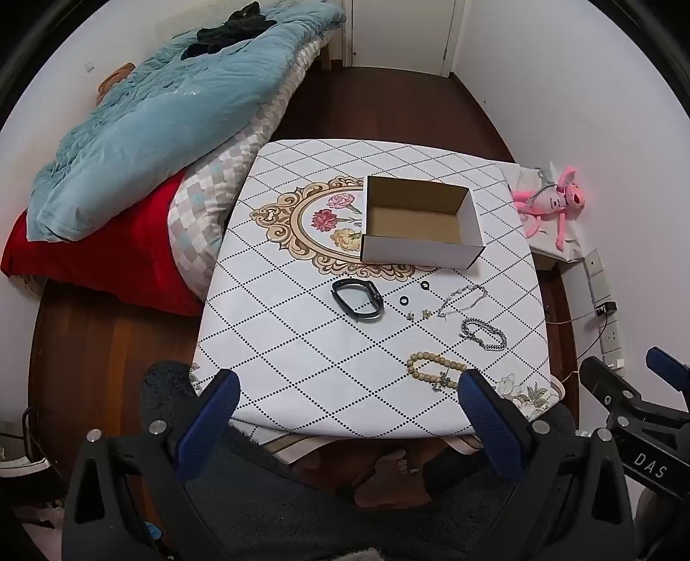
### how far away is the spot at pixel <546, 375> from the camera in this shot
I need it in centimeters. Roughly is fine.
33

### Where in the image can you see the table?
<301, 241>

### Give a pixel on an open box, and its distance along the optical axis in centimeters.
<420, 225>, 43 cm

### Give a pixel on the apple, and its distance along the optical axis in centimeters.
No apple in this image

